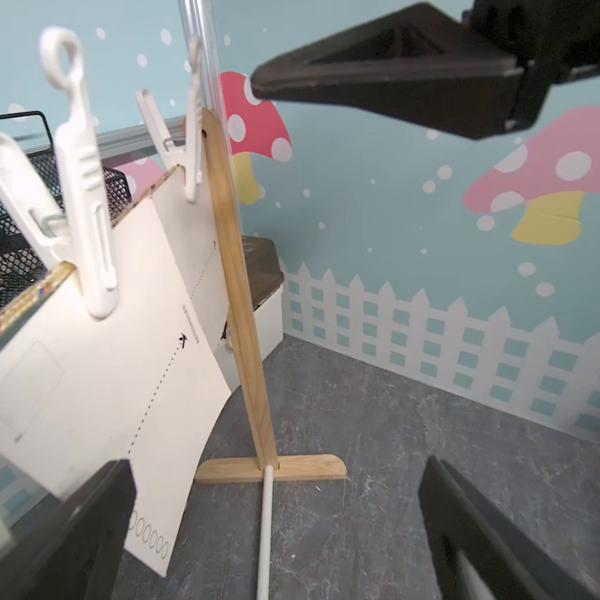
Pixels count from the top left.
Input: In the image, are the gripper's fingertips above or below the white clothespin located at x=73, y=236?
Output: below
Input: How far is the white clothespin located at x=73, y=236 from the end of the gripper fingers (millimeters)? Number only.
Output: 91
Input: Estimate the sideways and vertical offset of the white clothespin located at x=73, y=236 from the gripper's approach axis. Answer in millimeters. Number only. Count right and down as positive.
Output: [-62, -55]
